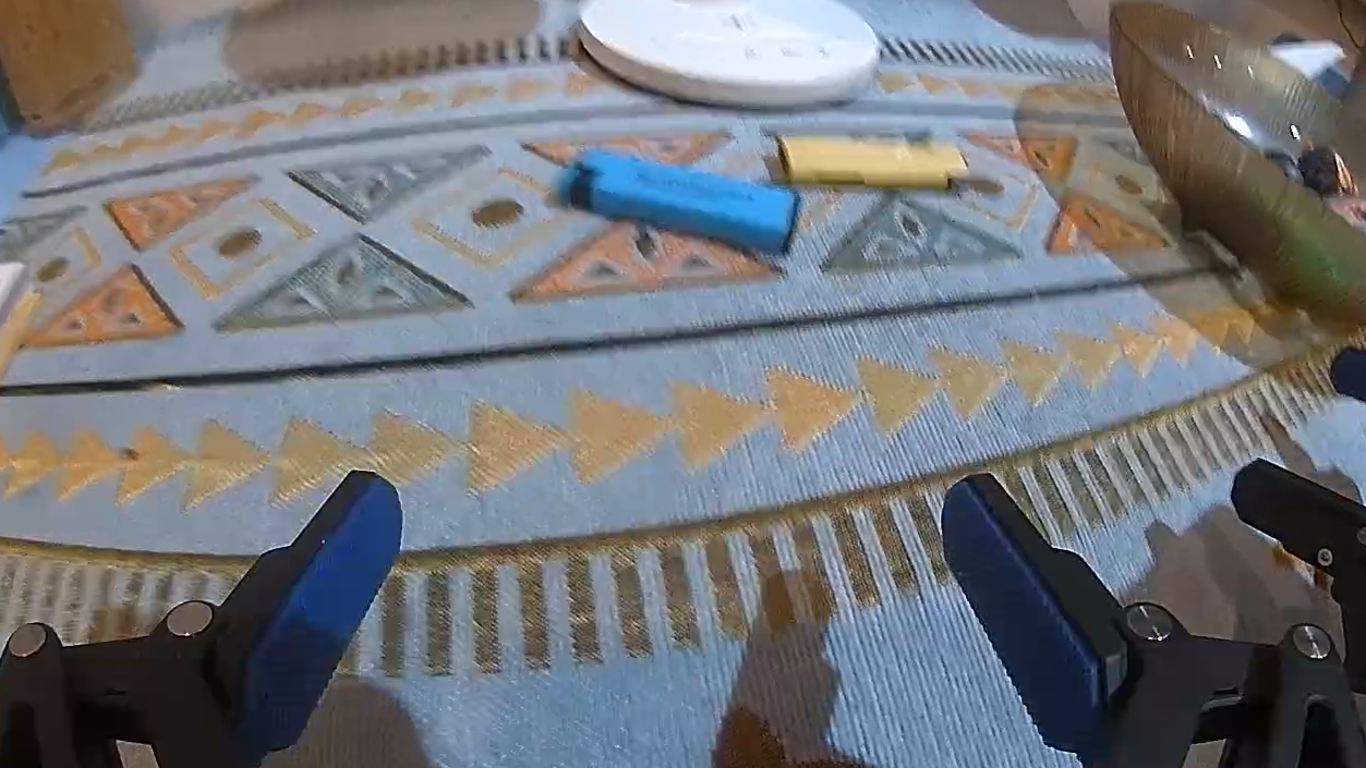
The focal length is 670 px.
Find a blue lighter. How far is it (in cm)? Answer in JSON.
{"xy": [620, 186], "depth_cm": 22.3}
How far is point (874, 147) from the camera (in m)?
0.255
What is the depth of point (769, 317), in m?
0.199
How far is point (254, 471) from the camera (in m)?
0.146
